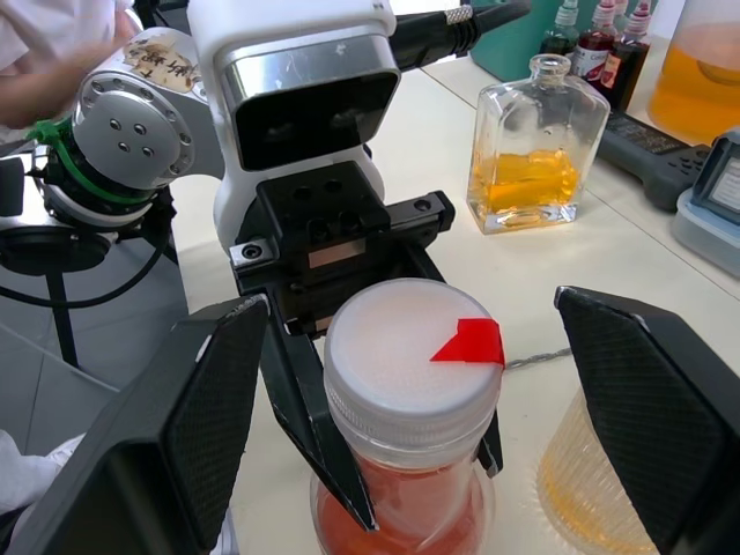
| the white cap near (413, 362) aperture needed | 3.9 cm. |
